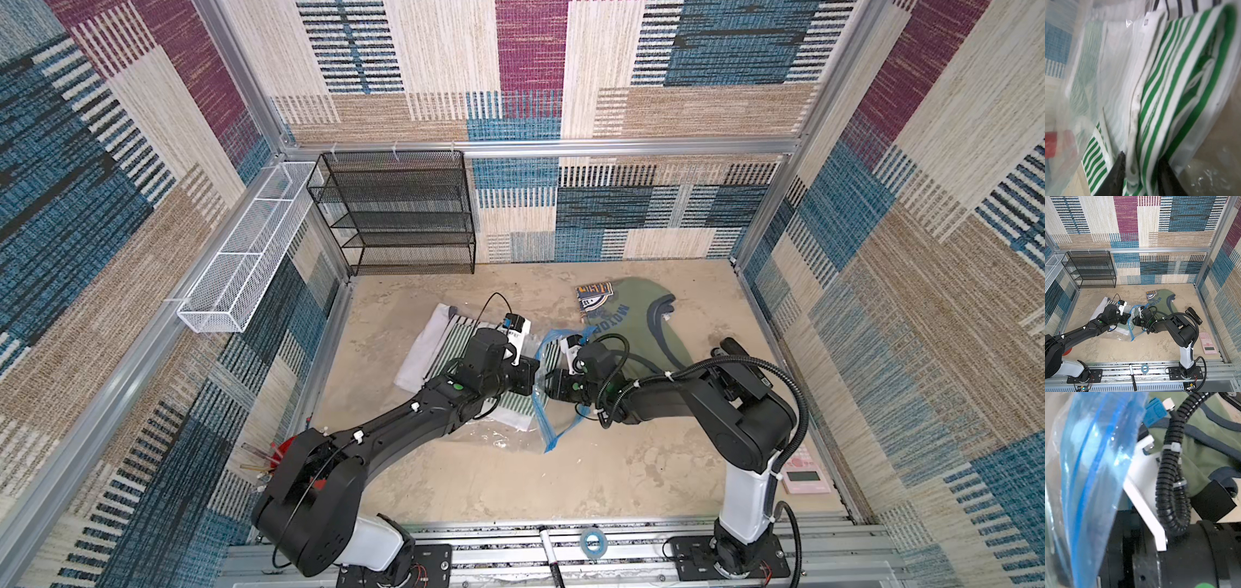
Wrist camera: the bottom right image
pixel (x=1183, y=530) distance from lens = 16.6cm.
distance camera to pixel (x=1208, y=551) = 16.9cm.
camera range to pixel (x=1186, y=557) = 16.4cm.
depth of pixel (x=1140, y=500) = 15.4cm.
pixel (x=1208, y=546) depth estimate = 17.0cm.
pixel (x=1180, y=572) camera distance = 16.0cm.
